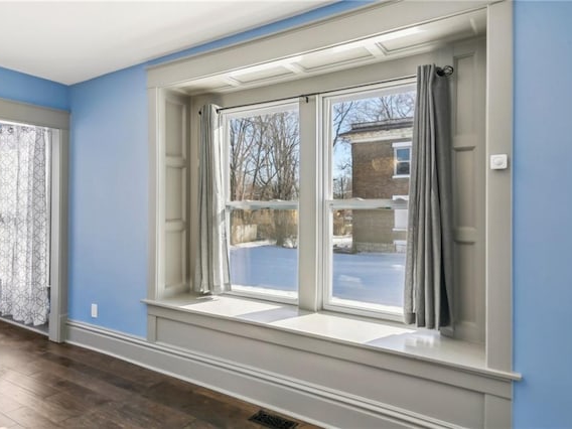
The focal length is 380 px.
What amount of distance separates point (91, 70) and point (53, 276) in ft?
6.69

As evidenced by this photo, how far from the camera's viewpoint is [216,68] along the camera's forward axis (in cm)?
279

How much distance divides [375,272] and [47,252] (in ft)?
11.5

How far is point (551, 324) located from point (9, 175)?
530 centimetres

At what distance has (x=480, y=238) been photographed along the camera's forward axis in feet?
7.28

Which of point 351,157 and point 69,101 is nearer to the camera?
point 351,157

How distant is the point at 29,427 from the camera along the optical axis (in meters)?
2.26

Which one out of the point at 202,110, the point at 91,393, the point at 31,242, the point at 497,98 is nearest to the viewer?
the point at 497,98

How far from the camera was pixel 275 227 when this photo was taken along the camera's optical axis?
3.15 metres

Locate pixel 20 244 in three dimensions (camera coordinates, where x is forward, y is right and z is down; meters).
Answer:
(4.28, -3.04, 0.34)

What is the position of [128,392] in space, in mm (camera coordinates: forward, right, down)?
(2717, -1140, 1285)

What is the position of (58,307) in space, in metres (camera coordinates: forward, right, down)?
(3.73, -2.26, 0.93)

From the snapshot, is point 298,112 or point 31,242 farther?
point 31,242

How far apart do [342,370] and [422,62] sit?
198 centimetres

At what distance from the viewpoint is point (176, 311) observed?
302 cm

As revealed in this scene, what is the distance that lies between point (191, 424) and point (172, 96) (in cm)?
255

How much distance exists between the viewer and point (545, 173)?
1.78m

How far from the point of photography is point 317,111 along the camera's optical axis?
281cm

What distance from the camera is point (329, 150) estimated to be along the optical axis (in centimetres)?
283

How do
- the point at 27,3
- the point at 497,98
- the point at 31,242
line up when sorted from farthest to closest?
the point at 31,242, the point at 27,3, the point at 497,98

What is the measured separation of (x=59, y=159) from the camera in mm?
3710

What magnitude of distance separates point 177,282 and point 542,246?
2729 mm

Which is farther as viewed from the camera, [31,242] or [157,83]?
[31,242]
